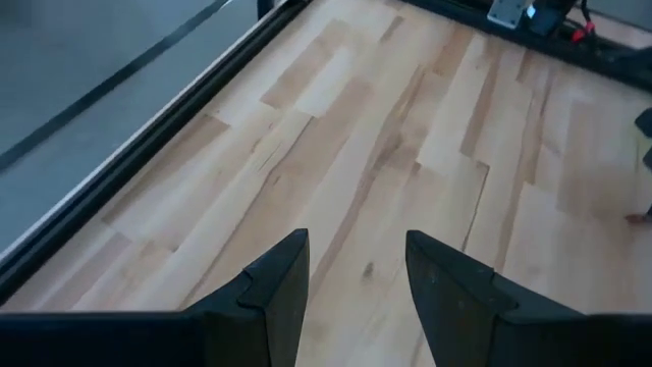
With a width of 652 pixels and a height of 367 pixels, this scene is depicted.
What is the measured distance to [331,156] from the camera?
40.4cm

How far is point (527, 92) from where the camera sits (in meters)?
0.497

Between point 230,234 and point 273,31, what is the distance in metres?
0.333

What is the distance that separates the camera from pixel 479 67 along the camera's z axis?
51.6cm

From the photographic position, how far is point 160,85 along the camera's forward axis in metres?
1.582

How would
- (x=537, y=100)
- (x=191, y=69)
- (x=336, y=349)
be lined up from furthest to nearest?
(x=191, y=69) → (x=537, y=100) → (x=336, y=349)

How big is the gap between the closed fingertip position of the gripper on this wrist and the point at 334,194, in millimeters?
269

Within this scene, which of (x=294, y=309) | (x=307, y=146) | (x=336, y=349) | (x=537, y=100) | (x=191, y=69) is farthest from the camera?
(x=191, y=69)

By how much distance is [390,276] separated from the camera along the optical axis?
335mm

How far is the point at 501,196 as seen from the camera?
15.64 inches

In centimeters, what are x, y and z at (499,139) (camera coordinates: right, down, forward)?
(23.1, -6.5, 44.4)

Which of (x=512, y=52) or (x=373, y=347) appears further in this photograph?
(x=512, y=52)

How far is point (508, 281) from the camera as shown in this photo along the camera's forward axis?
71 mm

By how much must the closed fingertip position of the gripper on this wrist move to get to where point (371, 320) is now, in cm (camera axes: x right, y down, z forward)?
(3.0, 10.7, 20.2)

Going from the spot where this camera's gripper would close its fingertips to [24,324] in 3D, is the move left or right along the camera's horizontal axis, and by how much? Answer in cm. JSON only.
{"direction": "left", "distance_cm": 4.2}

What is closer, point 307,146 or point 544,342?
point 544,342

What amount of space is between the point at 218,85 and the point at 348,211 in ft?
0.805

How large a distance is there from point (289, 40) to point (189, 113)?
20.0 centimetres

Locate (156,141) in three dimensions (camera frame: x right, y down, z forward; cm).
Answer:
(-20.1, -5.3, 38.3)

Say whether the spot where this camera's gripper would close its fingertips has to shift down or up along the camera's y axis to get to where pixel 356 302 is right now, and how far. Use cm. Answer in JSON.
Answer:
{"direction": "down", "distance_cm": 9.3}

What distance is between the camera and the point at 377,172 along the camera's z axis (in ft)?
1.306

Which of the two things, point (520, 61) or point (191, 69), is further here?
point (191, 69)

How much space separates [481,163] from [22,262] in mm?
499

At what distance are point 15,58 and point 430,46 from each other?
2029 millimetres

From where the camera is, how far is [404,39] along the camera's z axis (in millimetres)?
535

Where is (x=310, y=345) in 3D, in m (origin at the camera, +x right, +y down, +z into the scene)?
(-0.017, 0.143, 0.297)

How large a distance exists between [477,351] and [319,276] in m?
0.273
